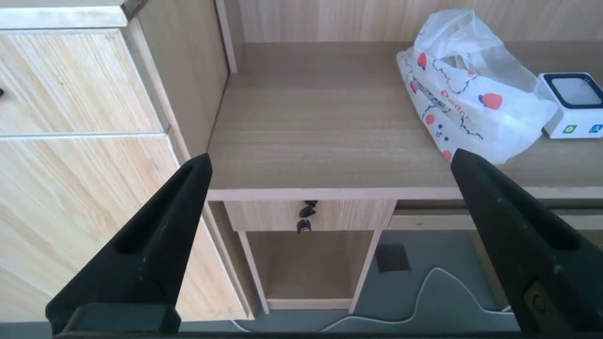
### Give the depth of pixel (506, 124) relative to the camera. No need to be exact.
40 cm

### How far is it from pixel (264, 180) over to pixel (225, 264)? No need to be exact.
26 cm

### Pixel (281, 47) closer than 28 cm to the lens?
no

